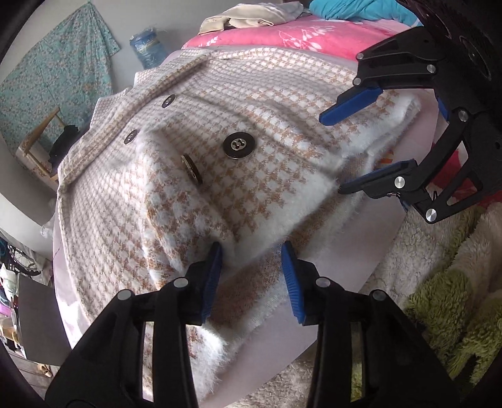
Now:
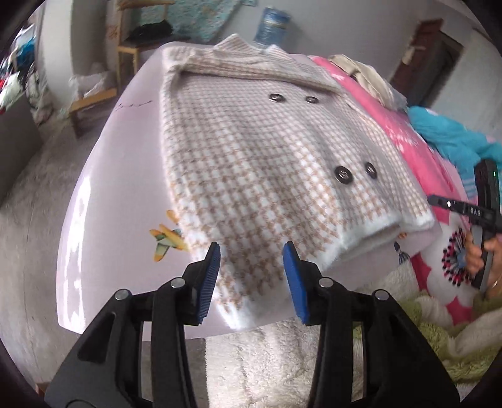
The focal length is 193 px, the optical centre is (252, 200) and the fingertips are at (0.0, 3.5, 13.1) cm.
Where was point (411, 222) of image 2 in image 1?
[384, 129]
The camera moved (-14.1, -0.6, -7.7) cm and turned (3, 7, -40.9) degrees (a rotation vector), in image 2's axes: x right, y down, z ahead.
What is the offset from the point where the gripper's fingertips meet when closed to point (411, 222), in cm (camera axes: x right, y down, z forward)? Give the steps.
Match in image 1: (384, 129)
Lens distortion: too large to triangulate
Estimated depth ≈ 22.6 cm
Right of the camera ≈ 25.0 cm
Down from the camera ≈ 3.4 cm
Offset = (right, down, depth) - fingertips = (25.0, 3.4, 22.6) - (0.0, 3.5, 13.1) = (25.0, -0.1, 9.5) cm
Between the fingers? no
